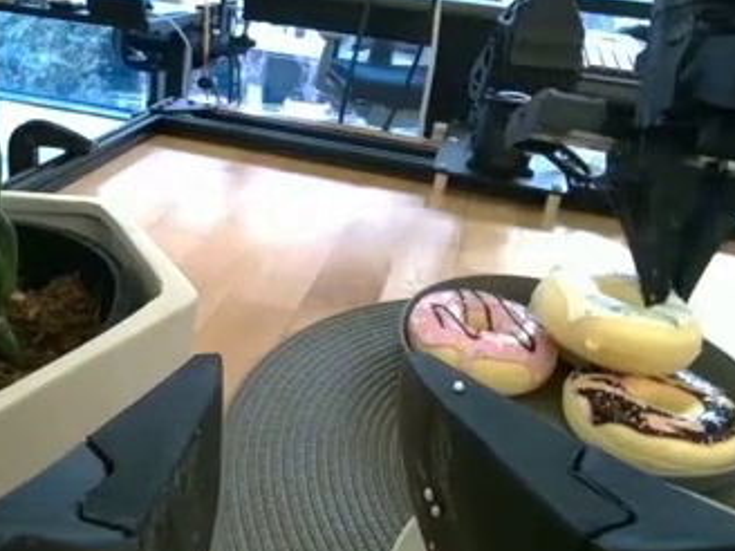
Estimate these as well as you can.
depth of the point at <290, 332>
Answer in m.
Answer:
~0.439 metres.
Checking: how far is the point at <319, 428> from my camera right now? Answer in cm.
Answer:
~35.0 centimetres.
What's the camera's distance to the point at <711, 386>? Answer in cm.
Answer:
~41.6 centimetres.
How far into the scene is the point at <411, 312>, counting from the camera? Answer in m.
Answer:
~0.438 metres.
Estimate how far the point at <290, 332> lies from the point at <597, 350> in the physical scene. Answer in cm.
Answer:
~16.9 centimetres.
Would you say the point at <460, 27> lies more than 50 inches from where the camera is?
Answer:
No.
